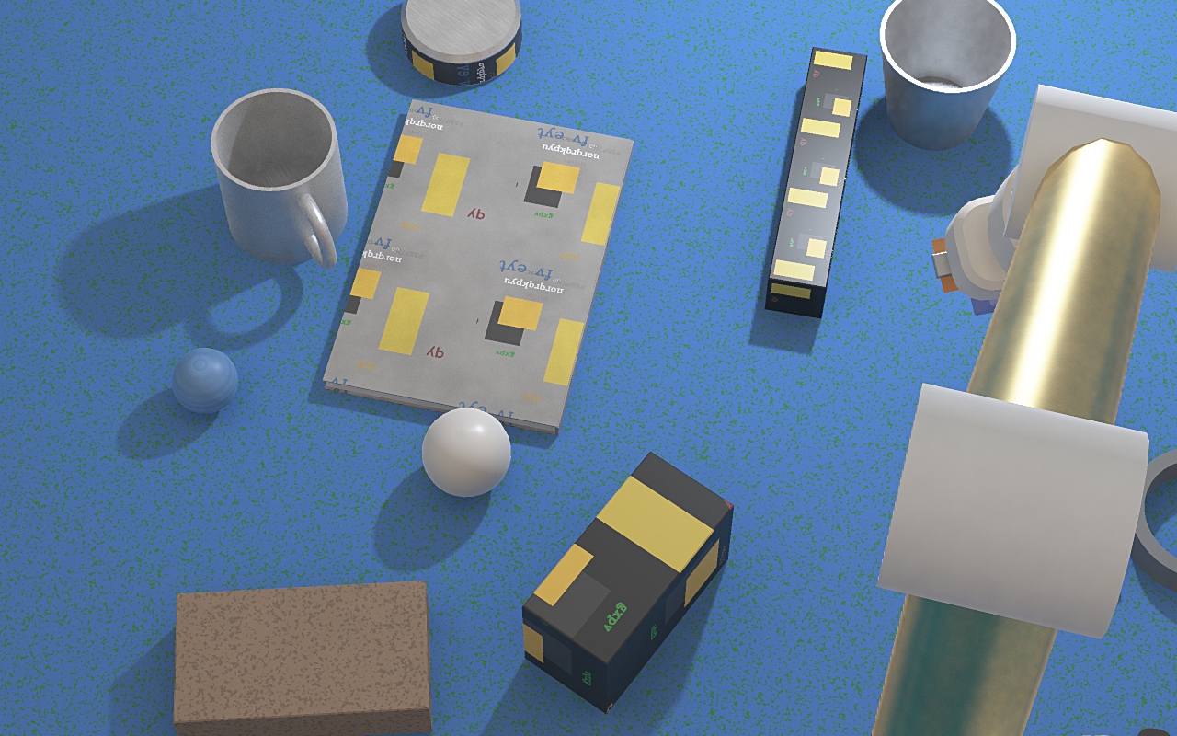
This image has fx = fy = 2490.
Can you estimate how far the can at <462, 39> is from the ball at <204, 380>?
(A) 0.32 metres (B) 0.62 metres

A

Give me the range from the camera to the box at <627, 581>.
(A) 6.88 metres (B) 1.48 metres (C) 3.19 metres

B

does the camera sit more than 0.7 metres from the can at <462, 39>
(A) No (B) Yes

B

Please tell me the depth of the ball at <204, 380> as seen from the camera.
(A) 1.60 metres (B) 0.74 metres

A

